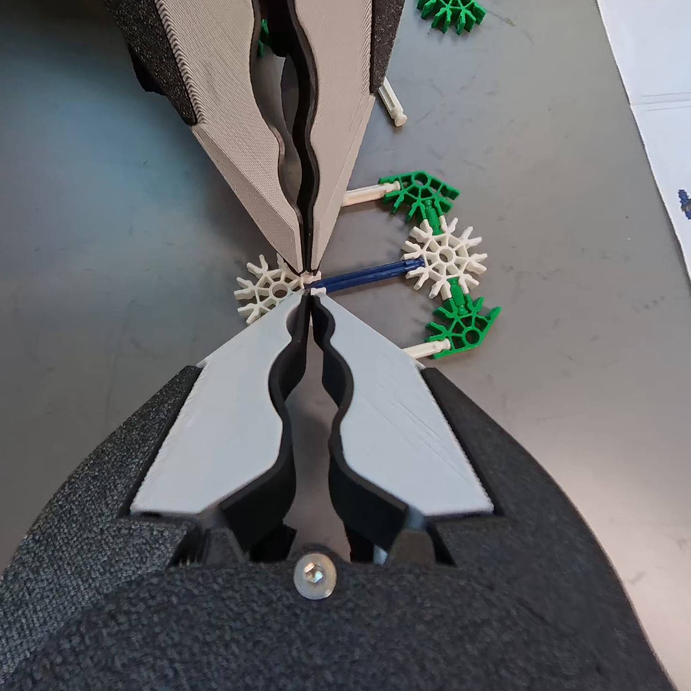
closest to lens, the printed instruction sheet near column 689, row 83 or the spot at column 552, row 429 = spot at column 552, row 429
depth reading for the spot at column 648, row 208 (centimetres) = 20.0
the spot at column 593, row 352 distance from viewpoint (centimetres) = 18.2
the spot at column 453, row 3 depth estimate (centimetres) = 19.7
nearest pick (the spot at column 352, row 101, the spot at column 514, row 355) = spot at column 352, row 101
